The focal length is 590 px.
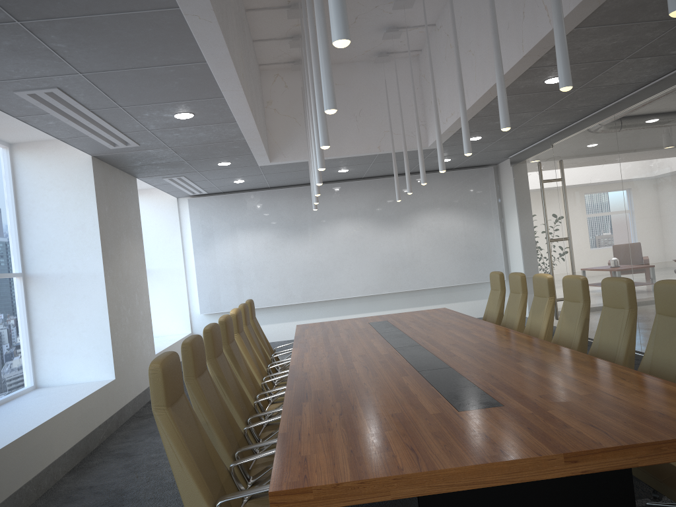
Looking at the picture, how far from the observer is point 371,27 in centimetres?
819

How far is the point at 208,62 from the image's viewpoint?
4.65 metres

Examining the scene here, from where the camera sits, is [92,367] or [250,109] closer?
[250,109]

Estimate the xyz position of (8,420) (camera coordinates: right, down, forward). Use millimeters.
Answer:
(-3247, 1641, 5764)

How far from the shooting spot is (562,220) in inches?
388

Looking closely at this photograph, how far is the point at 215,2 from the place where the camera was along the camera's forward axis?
388cm

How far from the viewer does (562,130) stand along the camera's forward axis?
948 cm

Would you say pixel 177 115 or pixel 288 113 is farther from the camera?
pixel 288 113

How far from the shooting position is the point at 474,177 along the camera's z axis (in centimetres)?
1270

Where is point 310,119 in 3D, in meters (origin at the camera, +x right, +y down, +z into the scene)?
(-0.29, -1.42, 6.20)

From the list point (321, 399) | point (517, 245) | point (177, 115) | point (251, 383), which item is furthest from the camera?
point (517, 245)

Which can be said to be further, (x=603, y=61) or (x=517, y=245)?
(x=517, y=245)

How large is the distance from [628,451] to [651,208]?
569 centimetres

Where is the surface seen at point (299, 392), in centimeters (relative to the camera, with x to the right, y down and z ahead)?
(-28, 100, 423)

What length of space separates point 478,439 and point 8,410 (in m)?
5.51

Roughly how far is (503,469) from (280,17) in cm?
657

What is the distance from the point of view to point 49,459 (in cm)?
551

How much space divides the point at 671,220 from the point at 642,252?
78 centimetres

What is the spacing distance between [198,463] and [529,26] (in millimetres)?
4471

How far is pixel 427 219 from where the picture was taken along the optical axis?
497 inches

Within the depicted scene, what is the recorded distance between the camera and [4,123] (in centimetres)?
657

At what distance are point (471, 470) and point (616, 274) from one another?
22.3 feet

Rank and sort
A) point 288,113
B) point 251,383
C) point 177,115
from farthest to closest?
point 288,113 > point 177,115 > point 251,383
